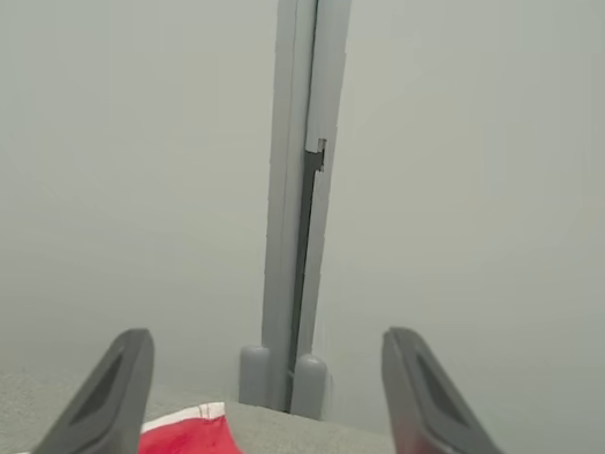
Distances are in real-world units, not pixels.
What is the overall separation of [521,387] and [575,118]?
0.979ft

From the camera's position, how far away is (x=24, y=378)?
0.404 metres

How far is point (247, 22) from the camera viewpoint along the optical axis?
2.033ft

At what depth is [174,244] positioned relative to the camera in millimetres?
706

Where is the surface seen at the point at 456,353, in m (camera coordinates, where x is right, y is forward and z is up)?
(0.177, 0.660, -0.147)

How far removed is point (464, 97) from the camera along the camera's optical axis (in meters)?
0.592

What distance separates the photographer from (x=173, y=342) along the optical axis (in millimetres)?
744

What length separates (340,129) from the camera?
0.628 meters

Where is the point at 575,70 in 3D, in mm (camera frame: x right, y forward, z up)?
(252, 565, 143)

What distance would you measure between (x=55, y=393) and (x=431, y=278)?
0.416 m

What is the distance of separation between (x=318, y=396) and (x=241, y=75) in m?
0.392

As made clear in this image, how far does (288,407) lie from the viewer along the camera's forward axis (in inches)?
29.24

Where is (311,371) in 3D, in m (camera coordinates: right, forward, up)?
(0.011, 0.695, -0.180)

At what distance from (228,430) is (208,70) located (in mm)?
423

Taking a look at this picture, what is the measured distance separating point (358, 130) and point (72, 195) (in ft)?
1.221

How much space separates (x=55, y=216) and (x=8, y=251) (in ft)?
0.334

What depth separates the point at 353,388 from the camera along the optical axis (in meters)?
0.706

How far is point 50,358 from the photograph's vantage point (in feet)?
2.618
